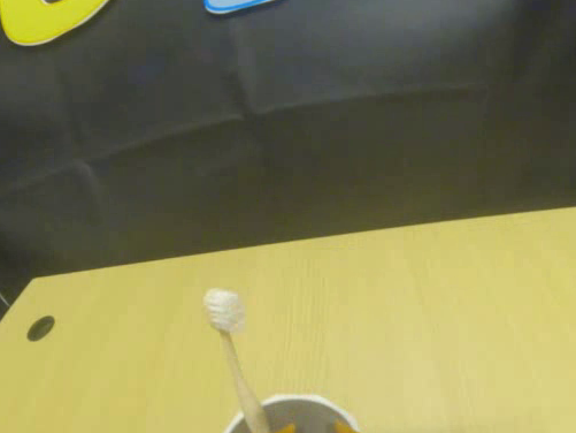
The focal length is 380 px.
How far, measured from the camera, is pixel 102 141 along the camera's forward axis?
0.516 meters

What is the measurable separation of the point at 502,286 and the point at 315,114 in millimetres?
321

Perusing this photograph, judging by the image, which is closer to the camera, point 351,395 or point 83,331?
point 351,395

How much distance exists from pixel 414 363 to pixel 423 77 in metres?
0.372

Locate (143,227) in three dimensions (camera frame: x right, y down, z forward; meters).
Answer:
(-0.239, 0.014, 0.580)

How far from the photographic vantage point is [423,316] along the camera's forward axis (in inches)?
12.98

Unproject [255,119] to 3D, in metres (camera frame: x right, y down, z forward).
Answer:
(-0.043, -0.146, 0.474)

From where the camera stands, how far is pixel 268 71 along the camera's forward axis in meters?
0.440

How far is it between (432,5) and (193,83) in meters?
0.325

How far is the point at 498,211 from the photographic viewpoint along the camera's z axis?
1.599ft

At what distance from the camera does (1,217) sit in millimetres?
586

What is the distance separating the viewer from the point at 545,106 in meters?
0.401

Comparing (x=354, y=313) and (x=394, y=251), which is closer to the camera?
(x=354, y=313)

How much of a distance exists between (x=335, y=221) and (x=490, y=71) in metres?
0.323

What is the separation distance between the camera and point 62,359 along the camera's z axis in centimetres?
37.4

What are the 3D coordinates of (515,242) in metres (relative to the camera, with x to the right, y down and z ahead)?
(0.281, 0.027, 0.397)

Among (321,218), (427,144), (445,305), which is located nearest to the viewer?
(445,305)

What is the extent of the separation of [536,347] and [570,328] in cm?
4.8

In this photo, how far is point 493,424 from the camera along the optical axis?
0.204m

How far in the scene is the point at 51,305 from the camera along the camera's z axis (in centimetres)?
49.7

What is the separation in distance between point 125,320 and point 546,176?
2.066 ft

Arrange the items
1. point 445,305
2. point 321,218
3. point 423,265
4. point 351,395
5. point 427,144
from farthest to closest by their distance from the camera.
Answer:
point 321,218 > point 427,144 > point 423,265 > point 445,305 > point 351,395

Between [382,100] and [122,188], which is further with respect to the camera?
[122,188]
